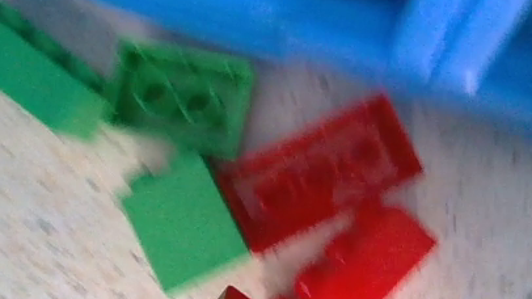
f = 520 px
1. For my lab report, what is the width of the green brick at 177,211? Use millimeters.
about 30 mm
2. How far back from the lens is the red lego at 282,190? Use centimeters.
about 17.6 cm
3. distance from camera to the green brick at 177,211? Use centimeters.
about 16.8 cm
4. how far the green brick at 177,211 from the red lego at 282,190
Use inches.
about 1.4 in
